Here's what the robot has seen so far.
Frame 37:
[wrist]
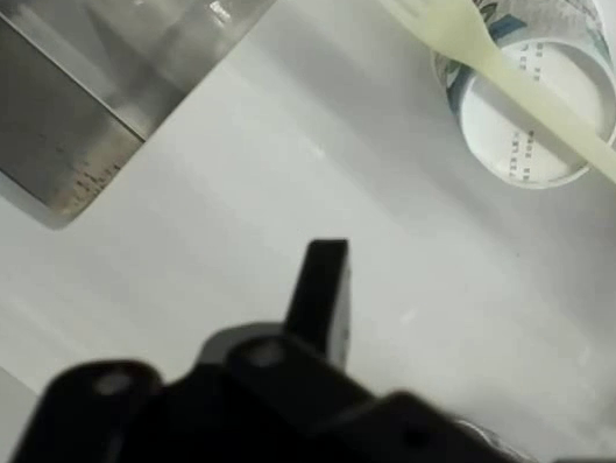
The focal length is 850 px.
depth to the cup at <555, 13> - 32.8 cm.
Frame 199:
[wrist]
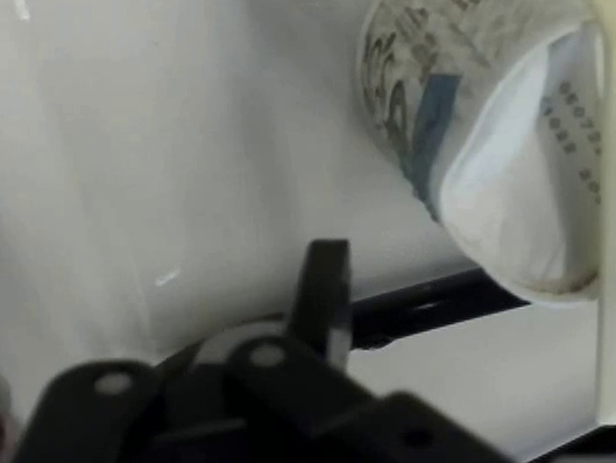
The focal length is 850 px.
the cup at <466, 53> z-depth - 18.8 cm.
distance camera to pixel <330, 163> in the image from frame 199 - 29.0 cm.
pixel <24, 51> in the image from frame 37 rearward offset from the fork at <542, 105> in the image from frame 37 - 20.0 cm.
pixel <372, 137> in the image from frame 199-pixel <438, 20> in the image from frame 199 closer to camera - Pixel <438, 20> in the image from frame 199.
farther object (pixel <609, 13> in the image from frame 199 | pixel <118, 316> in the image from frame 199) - Pixel <118, 316> in the image from frame 199.
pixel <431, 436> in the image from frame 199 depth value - 9.2 cm.
